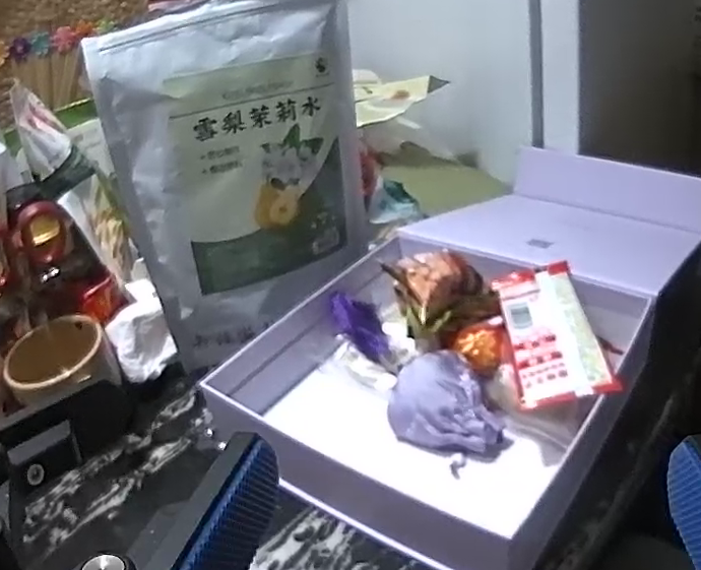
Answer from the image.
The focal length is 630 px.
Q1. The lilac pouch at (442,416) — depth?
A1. It's 37.2 cm away.

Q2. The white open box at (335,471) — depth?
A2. It's 32.6 cm away.

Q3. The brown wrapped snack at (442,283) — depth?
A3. It's 42.0 cm away.

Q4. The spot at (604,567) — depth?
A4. It's 55.1 cm away.

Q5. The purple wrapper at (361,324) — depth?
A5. It's 44.7 cm away.

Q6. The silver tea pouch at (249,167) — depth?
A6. It's 43.8 cm away.

